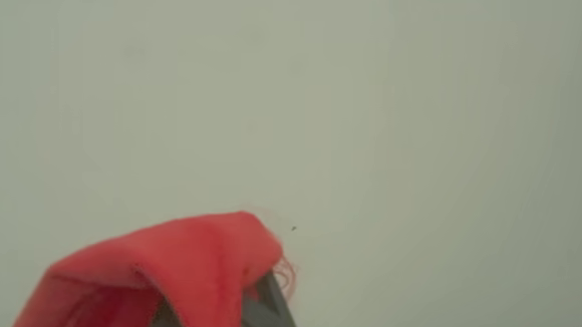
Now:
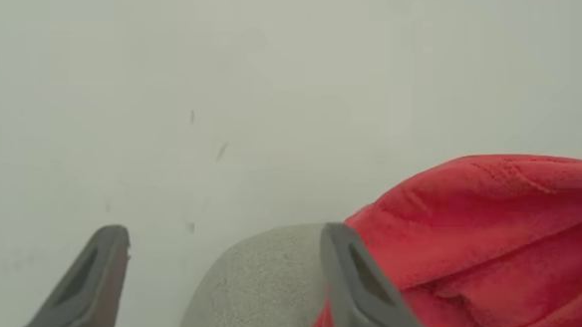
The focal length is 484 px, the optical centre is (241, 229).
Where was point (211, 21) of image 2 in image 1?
out of view
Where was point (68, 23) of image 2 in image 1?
out of view
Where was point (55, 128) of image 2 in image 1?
out of view
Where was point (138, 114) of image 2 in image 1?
out of view
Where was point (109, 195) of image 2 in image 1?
out of view
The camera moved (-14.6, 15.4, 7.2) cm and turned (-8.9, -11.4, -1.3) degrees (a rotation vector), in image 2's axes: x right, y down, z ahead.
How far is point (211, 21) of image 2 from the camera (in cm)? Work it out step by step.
Same point in image 1: out of view, so can't triangulate
Depth ≈ 44.5 cm
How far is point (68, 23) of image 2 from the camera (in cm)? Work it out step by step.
Same point in image 1: out of view, so can't triangulate
Depth ≈ 43.4 cm
